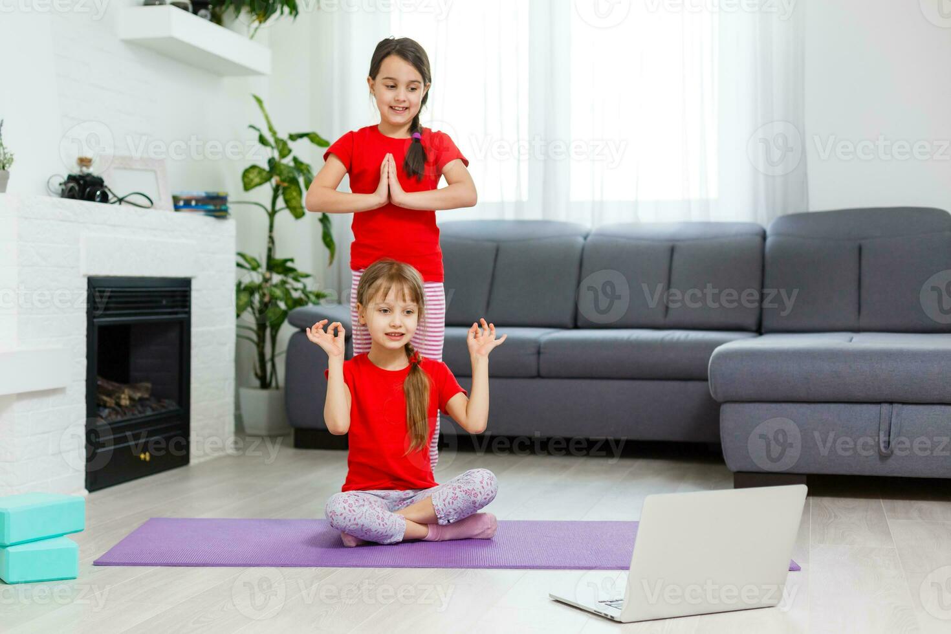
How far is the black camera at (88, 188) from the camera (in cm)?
321.7
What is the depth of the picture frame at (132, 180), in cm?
357.0
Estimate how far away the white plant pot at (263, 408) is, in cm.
430.9
